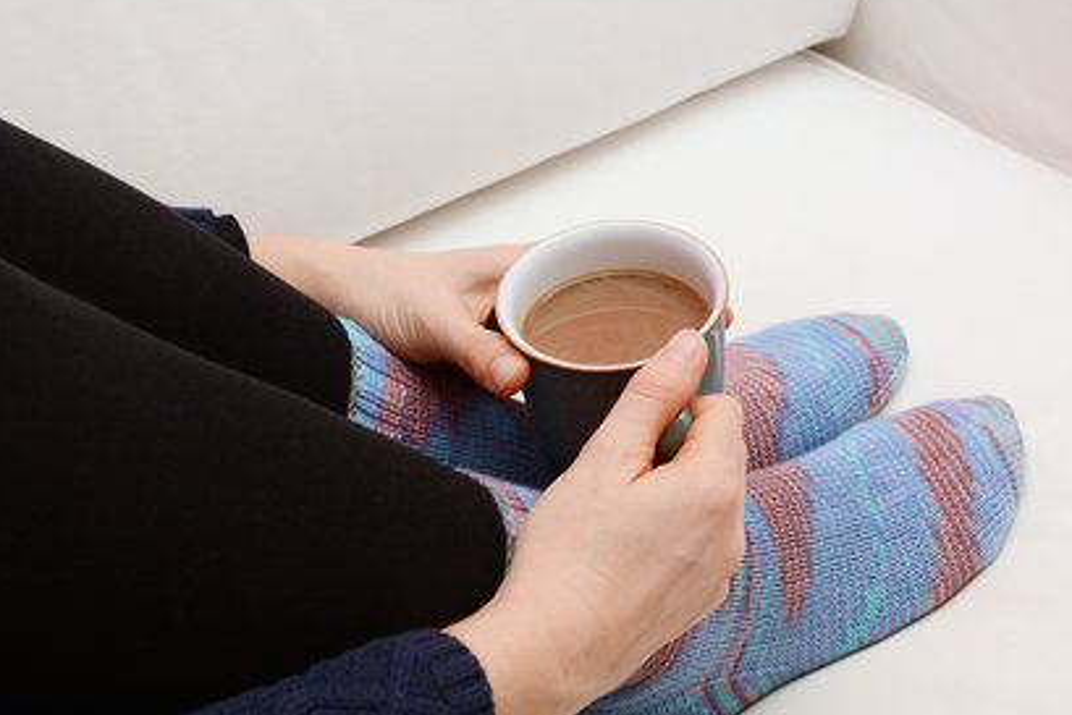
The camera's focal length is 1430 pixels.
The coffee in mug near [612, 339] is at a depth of 534 mm.
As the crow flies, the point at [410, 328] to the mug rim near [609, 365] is 127 mm.
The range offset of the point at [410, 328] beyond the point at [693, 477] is 108 mm.
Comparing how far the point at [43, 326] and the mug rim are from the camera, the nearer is the point at [43, 326].
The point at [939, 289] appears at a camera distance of 779 mm.
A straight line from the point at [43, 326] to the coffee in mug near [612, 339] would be 196 mm long.
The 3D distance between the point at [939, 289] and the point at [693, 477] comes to 326 mm.
